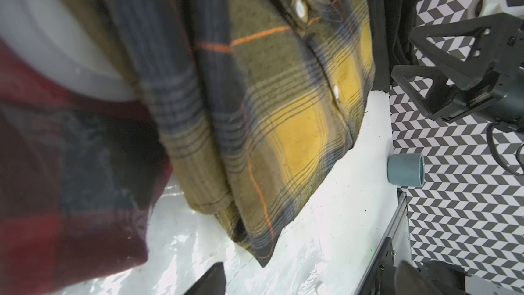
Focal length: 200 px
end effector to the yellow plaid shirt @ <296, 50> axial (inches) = 3.6
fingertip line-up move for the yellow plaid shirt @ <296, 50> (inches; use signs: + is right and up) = [0.2, 3.0]
